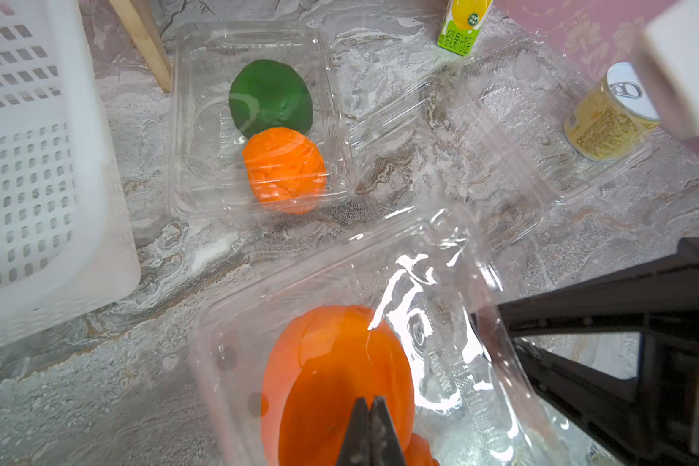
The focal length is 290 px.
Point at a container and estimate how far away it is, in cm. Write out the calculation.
Pixel: (208, 182)
Endpoints: (171, 121), (343, 118)
Apparent size = √((343 − 171)² + (121 − 118)²) = 172 px
Actual size ≈ 17.3 cm
Depth = focal length × actual size / apparent size = 290 × 17.3 / 172 = 29.2 cm
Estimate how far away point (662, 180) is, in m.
0.336
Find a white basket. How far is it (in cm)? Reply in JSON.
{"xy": [45, 192], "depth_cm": 23.8}
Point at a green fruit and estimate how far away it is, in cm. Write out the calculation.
Pixel: (270, 99)
Endpoints: (228, 100), (309, 94)
Apparent size = √((309 − 228)² + (100 − 94)²) = 81 px
Actual size ≈ 6.9 cm
Depth = focal length × actual size / apparent size = 290 × 6.9 / 81 = 24.7 cm
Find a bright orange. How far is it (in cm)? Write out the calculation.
Pixel: (284, 162)
Endpoints: (250, 182), (322, 160)
Apparent size = √((322 − 250)² + (182 − 160)²) = 75 px
Actual size ≈ 5.8 cm
Depth = focal length × actual size / apparent size = 290 × 5.8 / 75 = 22.4 cm
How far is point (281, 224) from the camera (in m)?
0.260
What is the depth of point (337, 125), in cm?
30.8
